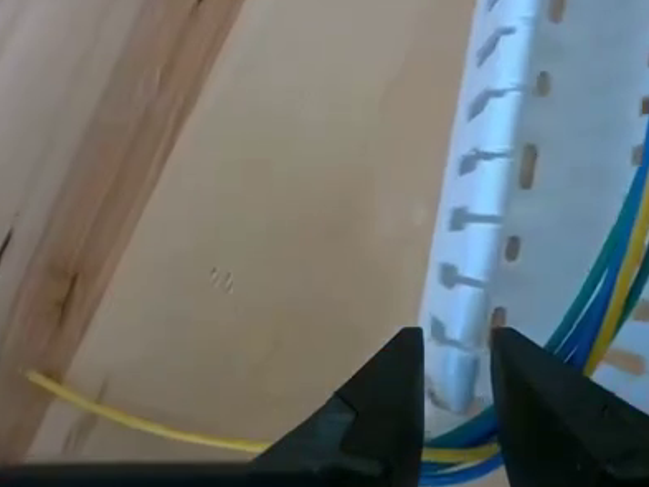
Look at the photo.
**Question:** Check if the surface at column 159, row 364 is closer to camera than the surface at column 369, row 395. Answer yes or no.
**Answer:** No.

**Question:** Can you tell how far the surface at column 235, row 132 is from the camera (cm)? Digits only.
**Answer:** 16

**Question:** Not the pixel distance, the real one: how far is the surface at column 235, row 132 from the surface at column 61, row 48 (cm)? Digits only.
**Answer:** 5

**Question:** Based on this photo, what's the distance between the surface at column 101, row 393 and the surface at column 512, row 302 (cm)? Digits only.
**Answer:** 12

**Question:** How far do you reckon the surface at column 309, row 17 is from the surface at column 369, row 395 (cm)? Digits only.
**Answer:** 12

